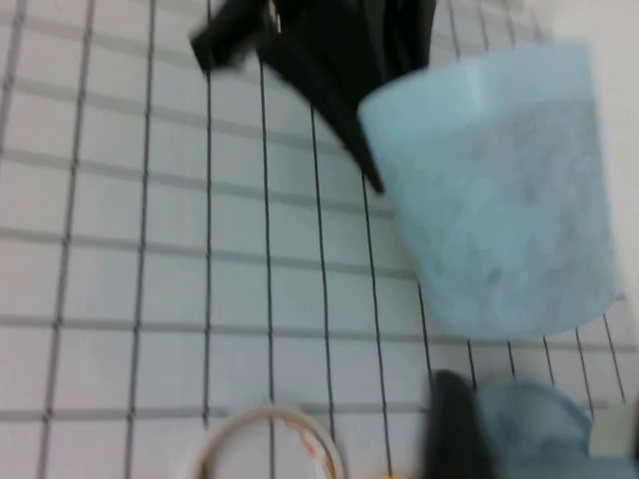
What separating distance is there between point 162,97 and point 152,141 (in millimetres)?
34

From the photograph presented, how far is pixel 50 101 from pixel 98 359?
0.15m

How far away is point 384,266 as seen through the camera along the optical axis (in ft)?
1.37

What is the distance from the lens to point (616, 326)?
0.51 metres

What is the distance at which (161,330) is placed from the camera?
0.33 m

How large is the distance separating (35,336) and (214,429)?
10.2cm

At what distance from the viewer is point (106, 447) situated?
0.972 ft

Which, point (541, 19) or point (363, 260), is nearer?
point (363, 260)

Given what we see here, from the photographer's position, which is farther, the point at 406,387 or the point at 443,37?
the point at 443,37

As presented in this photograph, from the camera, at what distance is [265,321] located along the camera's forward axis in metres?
0.36

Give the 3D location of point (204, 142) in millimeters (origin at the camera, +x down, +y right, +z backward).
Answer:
(-67, -68, -386)

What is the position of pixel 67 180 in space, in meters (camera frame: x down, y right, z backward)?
(-0.037, -0.135, -0.336)

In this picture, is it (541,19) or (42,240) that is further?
(541,19)

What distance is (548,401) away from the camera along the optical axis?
45.3 centimetres

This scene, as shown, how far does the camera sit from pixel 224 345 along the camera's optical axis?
0.34 m

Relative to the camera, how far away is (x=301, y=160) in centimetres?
41.6

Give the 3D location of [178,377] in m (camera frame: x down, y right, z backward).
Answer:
(0.070, -0.071, -0.323)

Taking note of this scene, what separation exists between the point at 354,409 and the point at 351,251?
0.341 ft

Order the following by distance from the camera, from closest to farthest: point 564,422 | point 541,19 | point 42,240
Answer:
point 42,240, point 564,422, point 541,19

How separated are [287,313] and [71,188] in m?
0.14

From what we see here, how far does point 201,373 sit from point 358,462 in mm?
109

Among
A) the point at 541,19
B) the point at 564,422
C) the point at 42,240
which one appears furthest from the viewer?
the point at 541,19

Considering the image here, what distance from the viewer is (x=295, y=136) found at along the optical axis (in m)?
0.42
